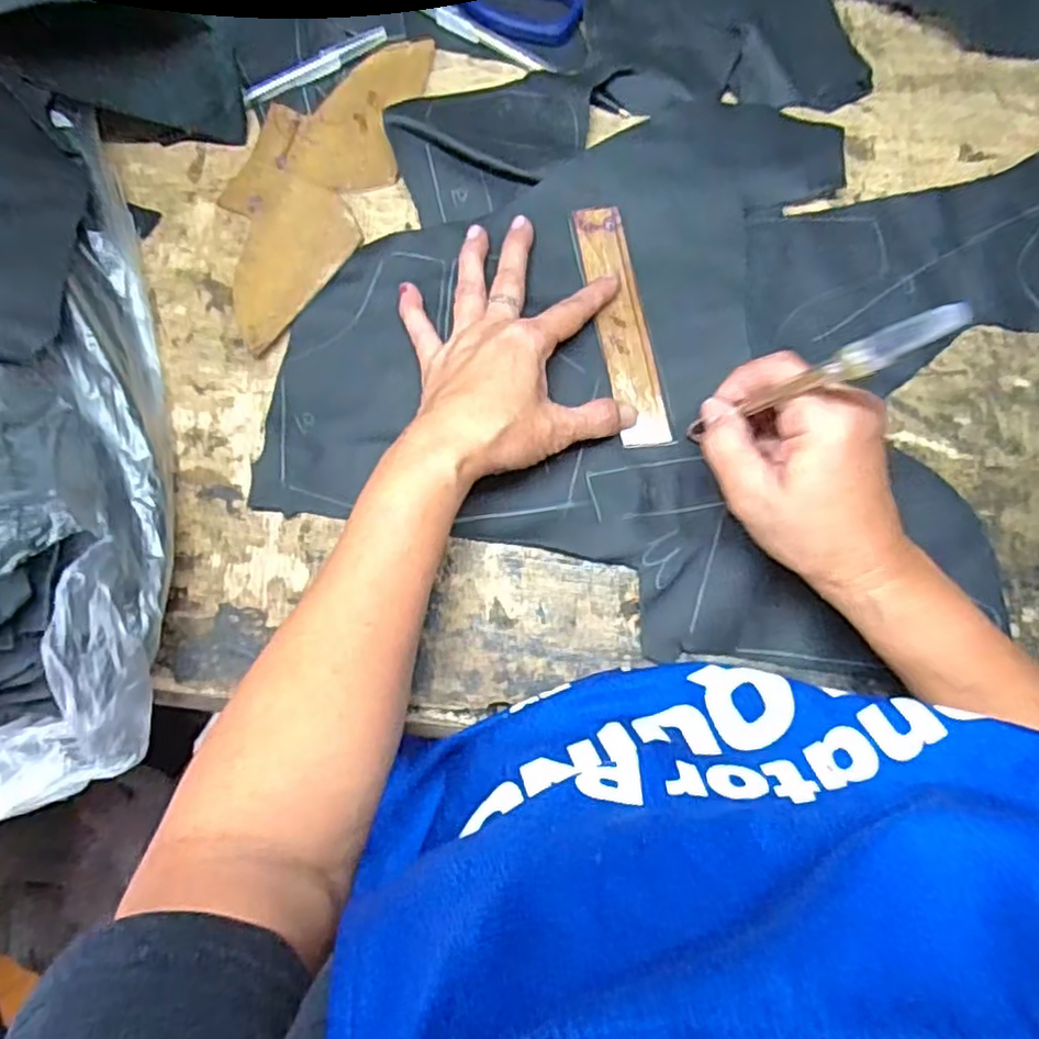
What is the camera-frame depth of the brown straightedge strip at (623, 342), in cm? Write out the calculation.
Edge pixels: (593, 209), (650, 447)
Physical size across the line of sight ~ 13.2 cm
Apparent size = sqrt((650 - 593)**2 + (447 - 209)**2) = 245 px
Focal length ~ 720 px
Distance = focal length * physical size / apparent size = 720 * 13.2 / 245 = 38.8 cm
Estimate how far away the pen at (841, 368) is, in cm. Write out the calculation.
Edge pixels: (744, 416), (969, 306)
Physical size across the line of sight ~ 10.2 cm
Apparent size = sqrt((969 - 744)**2 + (416 - 306)**2) = 250 px
Distance = focal length * physical size / apparent size = 720 * 10.2 / 250 = 29.4 cm
